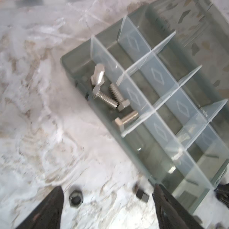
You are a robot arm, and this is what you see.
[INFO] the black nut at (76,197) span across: 22 mm.
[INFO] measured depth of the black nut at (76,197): 209 mm.
